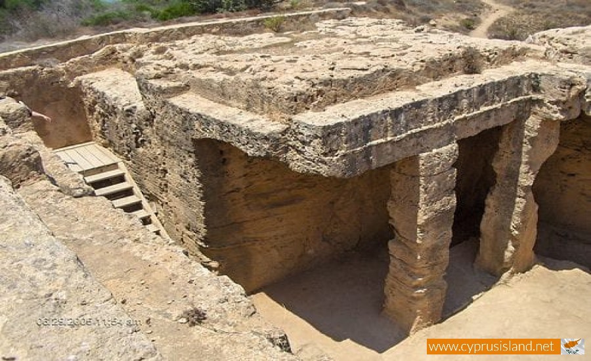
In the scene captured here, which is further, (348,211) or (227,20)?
(227,20)

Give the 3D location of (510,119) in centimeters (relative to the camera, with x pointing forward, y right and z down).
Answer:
(655, 264, -75)

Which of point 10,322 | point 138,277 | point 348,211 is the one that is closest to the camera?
point 10,322

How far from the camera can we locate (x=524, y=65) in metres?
6.81

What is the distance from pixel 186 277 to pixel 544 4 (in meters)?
25.9

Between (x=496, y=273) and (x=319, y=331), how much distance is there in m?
2.75

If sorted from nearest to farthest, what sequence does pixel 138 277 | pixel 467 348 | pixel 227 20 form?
pixel 138 277 < pixel 467 348 < pixel 227 20

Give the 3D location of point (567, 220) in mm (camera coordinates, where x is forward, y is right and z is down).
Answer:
(8734, 4457, 661)

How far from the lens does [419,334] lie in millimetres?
6664

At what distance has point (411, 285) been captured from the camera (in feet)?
21.1

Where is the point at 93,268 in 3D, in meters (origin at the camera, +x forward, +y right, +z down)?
(3.02, -1.14, 0.50)

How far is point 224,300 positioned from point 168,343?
0.43m

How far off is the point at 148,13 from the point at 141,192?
14.2 meters

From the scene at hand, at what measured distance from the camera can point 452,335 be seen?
6.69 meters

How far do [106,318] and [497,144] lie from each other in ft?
22.7

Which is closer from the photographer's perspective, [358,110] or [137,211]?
[358,110]

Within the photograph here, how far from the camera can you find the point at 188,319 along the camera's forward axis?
2.71m

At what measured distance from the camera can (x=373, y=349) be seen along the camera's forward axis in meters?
6.51

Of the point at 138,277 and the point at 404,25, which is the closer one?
the point at 138,277

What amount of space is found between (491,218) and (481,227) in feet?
0.96

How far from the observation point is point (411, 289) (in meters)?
6.48

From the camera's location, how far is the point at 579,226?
28.3 feet

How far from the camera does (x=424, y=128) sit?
5641 mm
